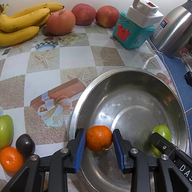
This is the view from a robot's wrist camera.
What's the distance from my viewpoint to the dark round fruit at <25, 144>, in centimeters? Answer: The dark round fruit at <25, 144> sits about 9.9 centimeters away.
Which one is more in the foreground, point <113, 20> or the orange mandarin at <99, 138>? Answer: I'd say the orange mandarin at <99, 138>.
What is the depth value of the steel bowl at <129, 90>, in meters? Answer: 0.185 meters or so.
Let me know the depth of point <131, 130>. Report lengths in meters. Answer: Roughly 0.160 meters from the viewpoint.
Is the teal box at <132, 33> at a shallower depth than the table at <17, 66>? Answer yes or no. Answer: no
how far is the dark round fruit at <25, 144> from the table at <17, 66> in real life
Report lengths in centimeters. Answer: ~14.9 centimeters
